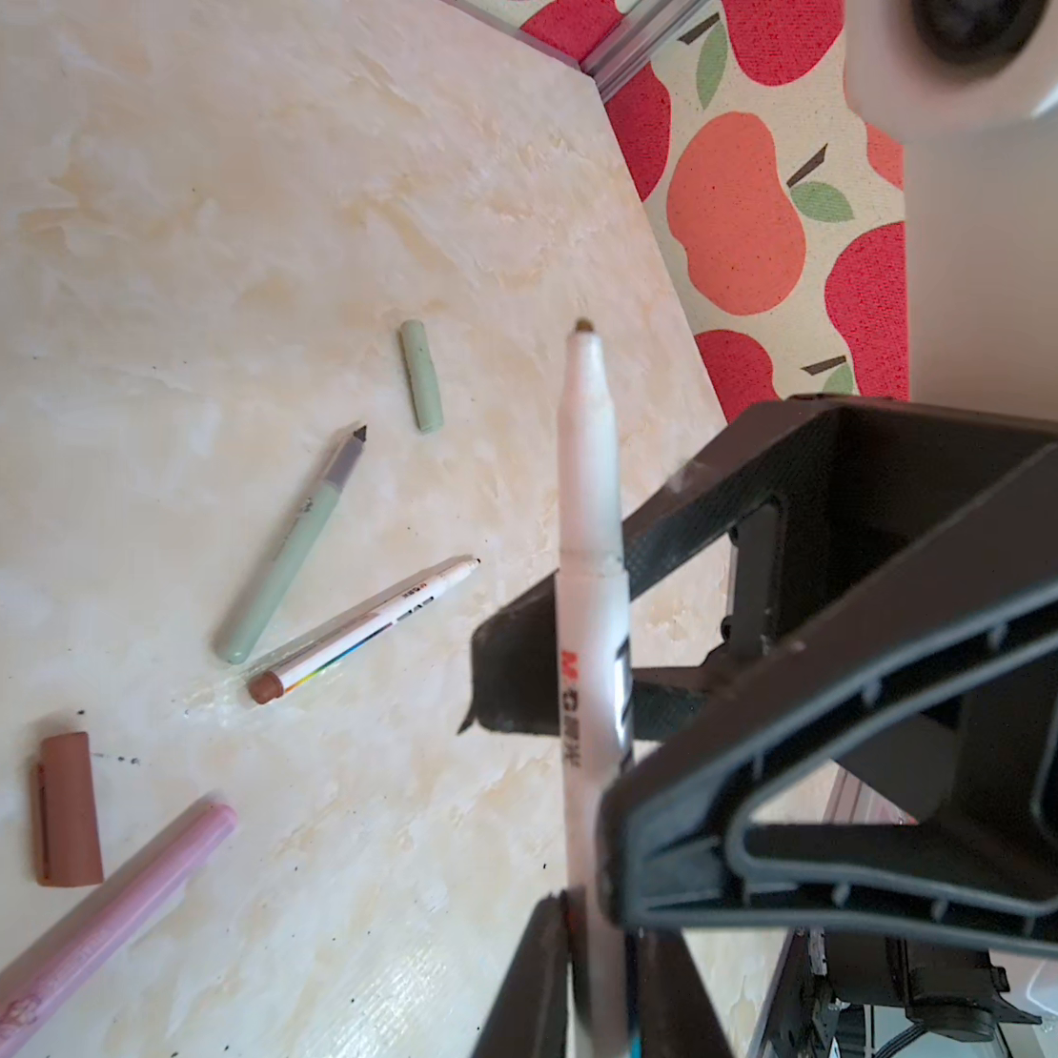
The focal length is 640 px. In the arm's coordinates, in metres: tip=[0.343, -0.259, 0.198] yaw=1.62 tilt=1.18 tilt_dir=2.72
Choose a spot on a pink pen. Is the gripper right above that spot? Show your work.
Pink pen: at (3, 1030)
Going straight down, the gripper lands at: (158, 935)
Error right in the image ≈ -0.033 m
Error up in the image ≈ -0.020 m
Image right, in the arm's axes = (cos(yaw), sin(yaw)) = (cos(1.62), sin(1.62)) = (-0.049, 0.999)
Image up, in the arm's axes = (-sin(yaw), cos(yaw)) = (-0.999, -0.049)
Move = error right × image right + error up × image up = -0.033 × (-0.049, 0.999) + (-0.020) × (-0.999, -0.049) = (0.022, -0.032) m
Target = tip + move = (0.343, -0.259) + (0.022, -0.032) = (0.365, -0.291) m
Distance to move = √(0.022² + (-0.032)²) = 0.039 m
Lined up (within 0.02 m)? 0.039 ≥ 0.02, so no
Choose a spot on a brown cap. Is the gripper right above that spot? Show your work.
Brown cap: at (67, 783)
Going straight down, the gripper lands at: (158, 935)
Error right in the image ≈ -0.038 m
Error up in the image ≈ 0.037 m
Image right, in the arm's axes = (cos(yaw), sin(yaw)) = (cos(1.62), sin(1.62)) = (-0.049, 0.999)
Image up, in the arm's axes = (-sin(yaw), cos(yaw)) = (-0.999, -0.049)
Move = error right × image right + error up × image up = -0.038 × (-0.049, 0.999) + 0.037 × (-0.999, -0.049) = (-0.035, -0.040) m
Target = tip + move = (0.343, -0.259) + (-0.035, -0.040) = (0.308, -0.299) m
Distance to move = √((-0.035)² + (-0.040)²) = 0.053 m
Lined up (within 0.02 m)? 0.053 ≥ 0.02, so no
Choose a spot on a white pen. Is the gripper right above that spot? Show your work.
White pen: at (327, 649)
Going straight down, the gripper lands at: (158, 935)
Error right in the image ≈ 0.030 m
Error up in the image ≈ 0.095 m
Image right, in the arm's axes = (cos(yaw), sin(yaw)) = (cos(1.62), sin(1.62)) = (-0.049, 0.999)
Image up, in the arm's axes = (-sin(yaw), cos(yaw)) = (-0.999, -0.049)
Move = error right × image right + error up × image up = 0.030 × (-0.049, 0.999) + 0.095 × (-0.999, -0.049) = (-0.096, 0.025) m
Target = tip + move = (0.343, -0.259) + (-0.096, 0.025) = (0.247, -0.234) m
Distance to move = √((-0.096)² + 0.025²) = 0.099 m
Lined up (within 0.02 m)? 0.099 ≥ 0.02, so no
